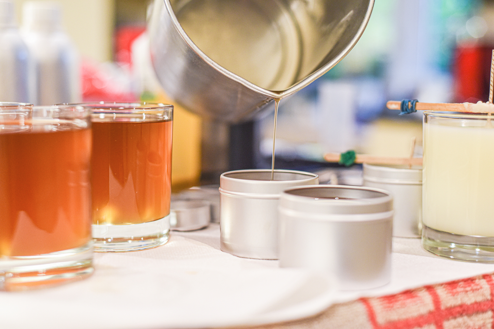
> How much length does the second glass of amber wax at (130, 174) have?
~96 mm
> I'm wondering whether the empty silver tin at (338, 233) is less wide than 50 mm. Write 1 for yes and 0 for no.
0
> farther from camera: the second glass of amber wax at (130, 174) or the empty silver tin at (338, 233)?
The second glass of amber wax
> What's the z-distance of the wooden popsicle stick at (375, 160) from the camera?
~546 mm
